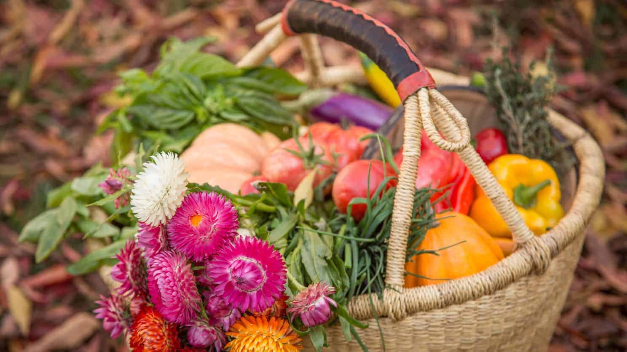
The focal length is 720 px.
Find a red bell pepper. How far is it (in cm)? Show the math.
Position in the image: (444, 177)
Edge pixels: (401, 148), (470, 209)
Span in pixels = √((470 - 401)² + (209 - 148)²) = 92 px
Actual span ≈ 9.2 cm
Depth = focal length · actual span / span in pixels = 720 · 9.2 / 92 = 72.0 cm
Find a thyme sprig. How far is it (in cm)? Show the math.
Position in the image: (525, 110)
Edge pixels: (504, 49), (555, 168)
Span in pixels = √((555 - 504)² + (168 - 49)²) = 129 px
Actual span ≈ 13.9 cm
Depth = focal length · actual span / span in pixels = 720 · 13.9 / 129 = 77.6 cm
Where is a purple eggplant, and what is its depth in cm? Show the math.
Position in the image: (345, 108)
Edge pixels: (298, 99), (389, 116)
Span in pixels = √((389 - 298)² + (116 - 99)²) = 93 px
Actual span ≈ 11.5 cm
Depth = focal length · actual span / span in pixels = 720 · 11.5 / 93 = 89.0 cm
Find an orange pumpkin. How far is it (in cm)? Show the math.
Position in the image: (227, 155)
Edge pixels: (186, 168), (280, 140)
Span in pixels = √((280 - 186)² + (168 - 140)²) = 98 px
Actual span ≈ 10.2 cm
Depth = focal length · actual span / span in pixels = 720 · 10.2 / 98 = 74.9 cm
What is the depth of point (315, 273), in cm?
61.3
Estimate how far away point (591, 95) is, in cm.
118.8
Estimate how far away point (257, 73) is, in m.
0.880
